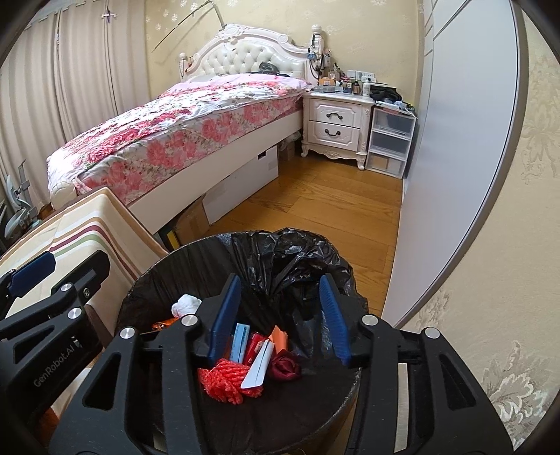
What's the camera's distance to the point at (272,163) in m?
1.406
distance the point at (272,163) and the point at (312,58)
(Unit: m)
1.083
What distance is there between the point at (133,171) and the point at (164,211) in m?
0.231
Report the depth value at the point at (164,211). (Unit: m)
0.784
